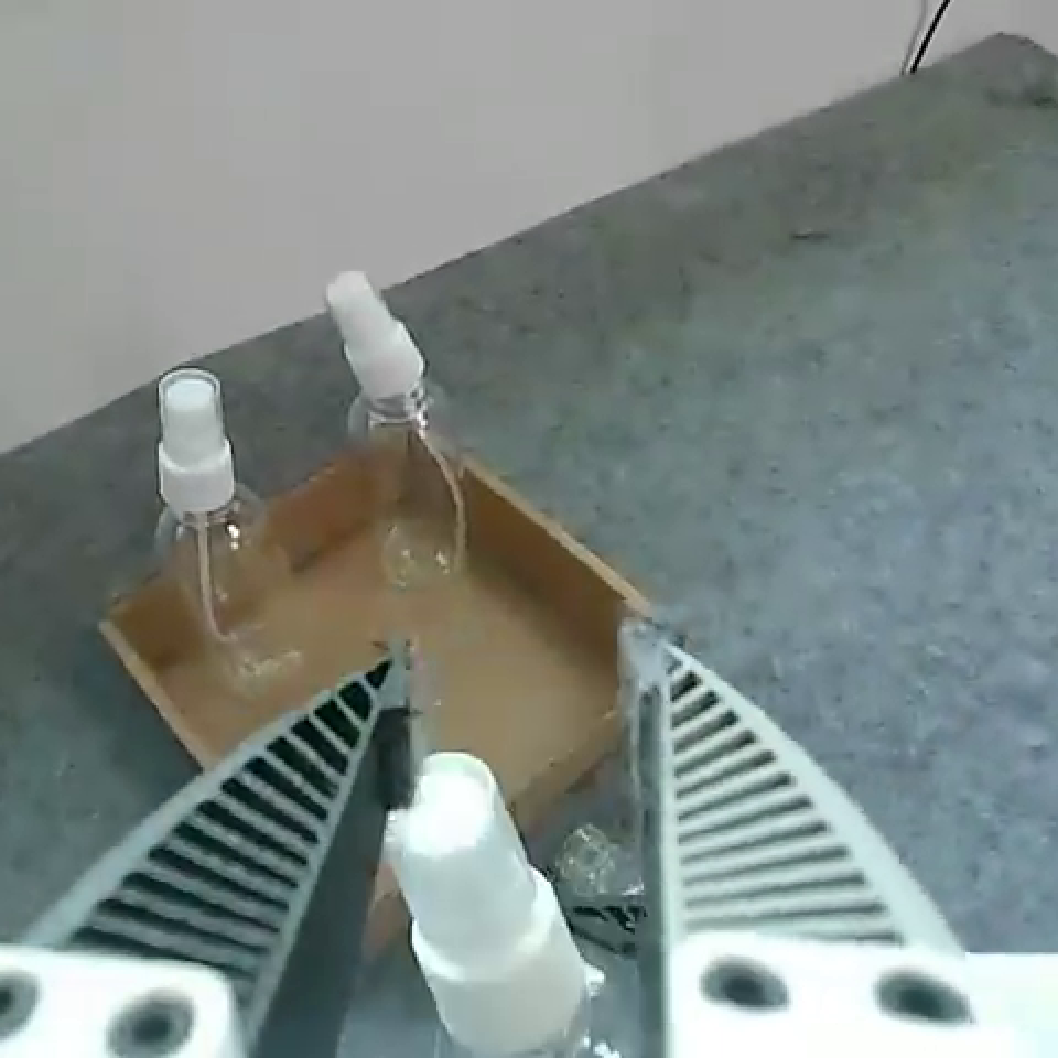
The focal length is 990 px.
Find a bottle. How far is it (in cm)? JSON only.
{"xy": [217, 549], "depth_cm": 33.3}
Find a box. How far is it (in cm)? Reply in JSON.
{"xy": [516, 638], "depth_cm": 39.7}
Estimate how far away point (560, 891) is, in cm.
33.5
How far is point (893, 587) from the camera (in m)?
0.40
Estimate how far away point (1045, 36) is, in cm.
70.1
